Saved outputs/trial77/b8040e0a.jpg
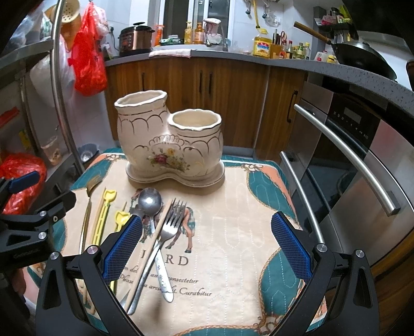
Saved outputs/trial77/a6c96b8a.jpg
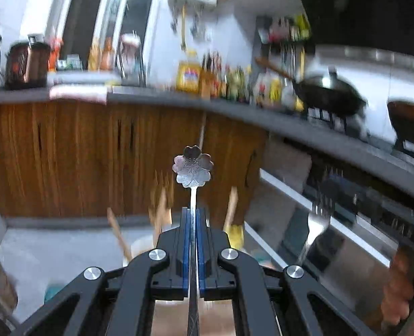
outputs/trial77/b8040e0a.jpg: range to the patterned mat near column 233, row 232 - 21 cm
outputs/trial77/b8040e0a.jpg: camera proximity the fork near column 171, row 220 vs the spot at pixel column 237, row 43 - the fork near column 171, row 220
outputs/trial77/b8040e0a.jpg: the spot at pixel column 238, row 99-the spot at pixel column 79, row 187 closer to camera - the spot at pixel column 79, row 187
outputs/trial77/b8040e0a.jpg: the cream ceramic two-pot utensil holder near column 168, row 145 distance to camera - 23 cm
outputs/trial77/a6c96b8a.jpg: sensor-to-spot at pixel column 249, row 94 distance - 129 cm
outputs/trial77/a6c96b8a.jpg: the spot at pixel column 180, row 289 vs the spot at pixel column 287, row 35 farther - the spot at pixel column 287, row 35
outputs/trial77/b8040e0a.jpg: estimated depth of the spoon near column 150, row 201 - 23 cm
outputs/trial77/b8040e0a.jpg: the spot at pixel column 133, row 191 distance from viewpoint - 26 cm
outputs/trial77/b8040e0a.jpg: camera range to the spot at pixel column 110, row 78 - 88 cm
